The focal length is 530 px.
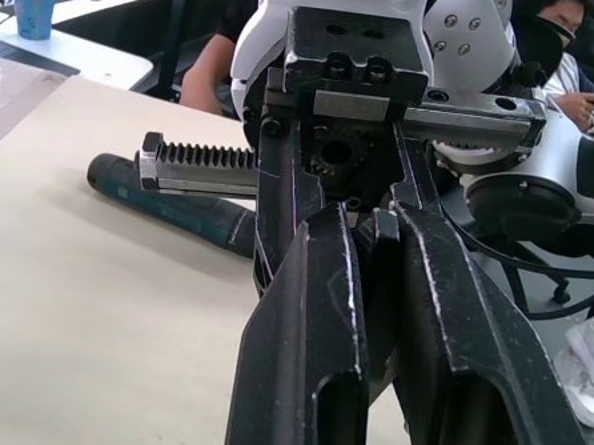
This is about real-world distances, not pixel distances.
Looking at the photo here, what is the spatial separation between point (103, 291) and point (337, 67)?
31.1 cm

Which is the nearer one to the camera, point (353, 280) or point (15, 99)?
point (353, 280)

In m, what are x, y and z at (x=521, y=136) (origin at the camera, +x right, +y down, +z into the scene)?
(0.064, -0.024, 0.144)

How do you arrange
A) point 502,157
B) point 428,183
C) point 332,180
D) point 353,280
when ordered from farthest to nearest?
point 502,157, point 332,180, point 428,183, point 353,280

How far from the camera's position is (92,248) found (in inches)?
16.38

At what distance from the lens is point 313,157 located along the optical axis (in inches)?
5.54

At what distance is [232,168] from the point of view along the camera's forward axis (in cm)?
15.9

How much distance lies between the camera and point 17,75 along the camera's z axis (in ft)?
2.028

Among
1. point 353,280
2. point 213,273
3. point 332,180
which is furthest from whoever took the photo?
point 213,273

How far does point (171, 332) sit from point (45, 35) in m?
0.898

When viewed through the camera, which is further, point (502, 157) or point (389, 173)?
point (502, 157)

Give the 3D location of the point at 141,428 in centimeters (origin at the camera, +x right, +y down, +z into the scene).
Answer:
(-8.8, 11.6, 30.9)

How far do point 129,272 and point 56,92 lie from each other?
1.034 feet

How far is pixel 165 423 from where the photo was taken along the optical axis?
31.6 cm

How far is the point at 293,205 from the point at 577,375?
1.482 m

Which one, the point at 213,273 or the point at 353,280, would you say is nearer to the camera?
the point at 353,280

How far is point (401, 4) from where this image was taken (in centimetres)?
13.8

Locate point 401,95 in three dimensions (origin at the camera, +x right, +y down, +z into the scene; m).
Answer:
(0.026, -0.032, 0.128)

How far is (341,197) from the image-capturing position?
0.493ft

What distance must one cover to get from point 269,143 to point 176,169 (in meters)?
0.042

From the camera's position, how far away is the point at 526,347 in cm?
6.3

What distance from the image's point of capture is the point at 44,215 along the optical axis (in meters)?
0.433

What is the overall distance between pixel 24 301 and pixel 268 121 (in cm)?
29.7
